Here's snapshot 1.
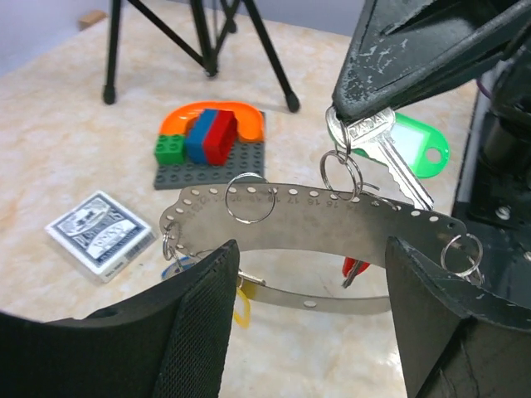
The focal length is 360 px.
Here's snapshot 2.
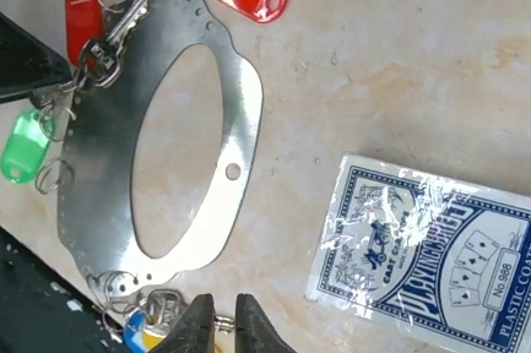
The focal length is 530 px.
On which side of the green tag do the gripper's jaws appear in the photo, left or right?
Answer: right
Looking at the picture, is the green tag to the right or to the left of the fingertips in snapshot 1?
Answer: right
